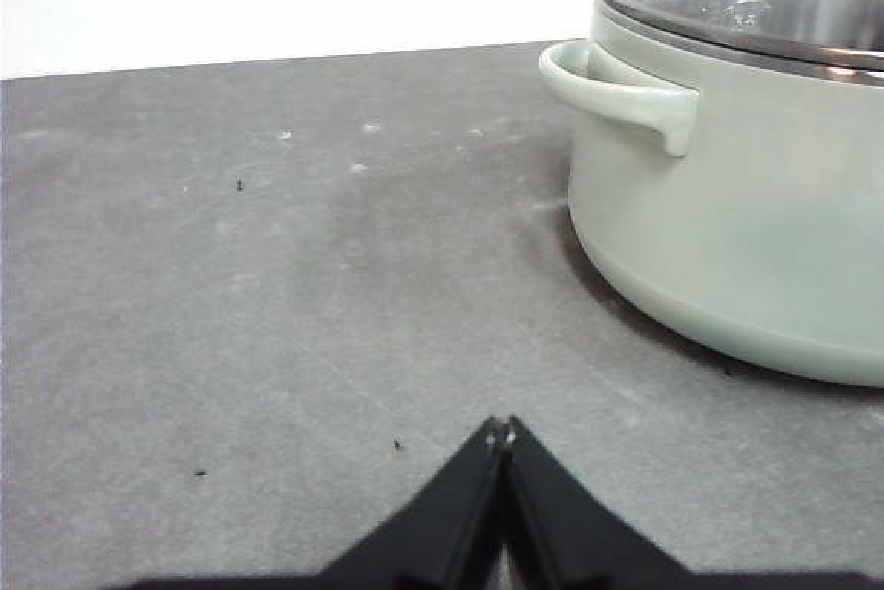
(1) Straight-line distance, gripper fingertips to the lid near (838, 0)?
A: 8.3 inches
B: 14.4 inches
C: 24.8 inches
Solution: B
(2) Which way is the pot near (774, 95) from the fingertips, left or right, and how far?
A: 3.5 inches left
B: 3.5 inches right
Solution: B
(3) Give the vertical distance between the gripper's pointing direction and the pot near (774, 95) in the hand-mounted camera view.
A: 2.1 inches down
B: 2.1 inches up
Solution: B
(4) remaining fingertip advance to the pot near (774, 95)?
A: 4.8 inches
B: 8.9 inches
Solution: A
